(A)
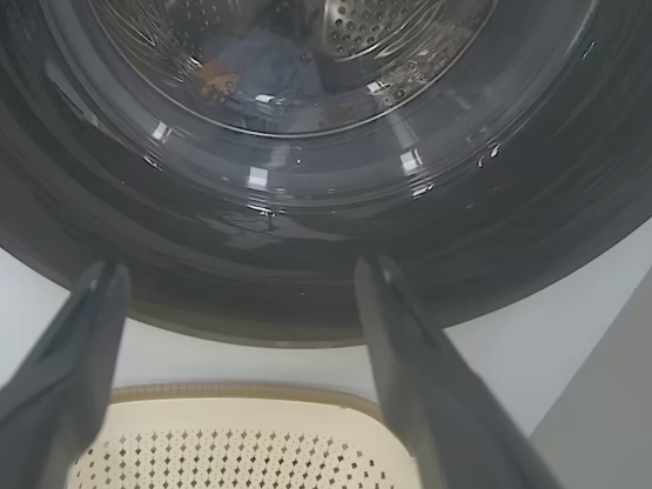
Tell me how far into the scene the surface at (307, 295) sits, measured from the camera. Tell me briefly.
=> Close to 36.8 cm.
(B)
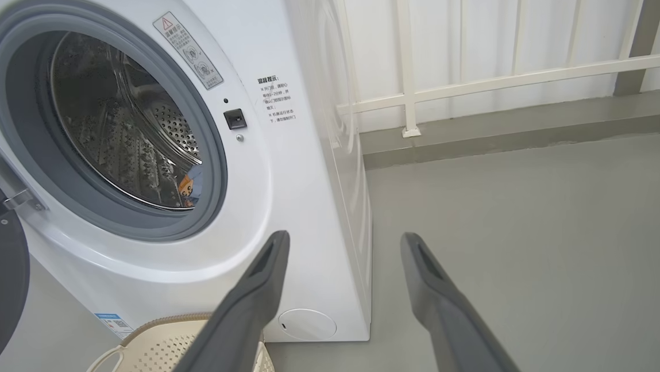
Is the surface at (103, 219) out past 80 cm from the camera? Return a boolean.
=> false
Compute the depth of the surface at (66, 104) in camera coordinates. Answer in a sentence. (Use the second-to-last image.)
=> It's 28.1 cm away.
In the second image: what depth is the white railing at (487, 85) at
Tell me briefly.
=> Around 103.5 cm.
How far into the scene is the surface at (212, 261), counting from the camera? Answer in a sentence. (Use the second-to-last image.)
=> It's roughly 34.2 cm from the lens.
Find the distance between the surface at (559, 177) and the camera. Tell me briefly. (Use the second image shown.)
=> Around 82.3 cm.
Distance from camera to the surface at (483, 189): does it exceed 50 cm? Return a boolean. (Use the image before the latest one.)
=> false
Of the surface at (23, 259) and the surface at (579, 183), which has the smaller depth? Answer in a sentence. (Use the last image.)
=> The surface at (23, 259) is closest.
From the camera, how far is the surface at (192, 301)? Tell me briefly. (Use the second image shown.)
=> About 50.4 cm from the camera.
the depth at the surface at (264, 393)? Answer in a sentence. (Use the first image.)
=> That's 48.1 cm.
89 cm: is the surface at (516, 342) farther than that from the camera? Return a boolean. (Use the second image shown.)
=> false
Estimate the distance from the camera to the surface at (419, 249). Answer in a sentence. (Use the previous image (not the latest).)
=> It's 35.6 cm away.
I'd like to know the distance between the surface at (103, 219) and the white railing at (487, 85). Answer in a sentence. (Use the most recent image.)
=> It's about 120.3 cm.
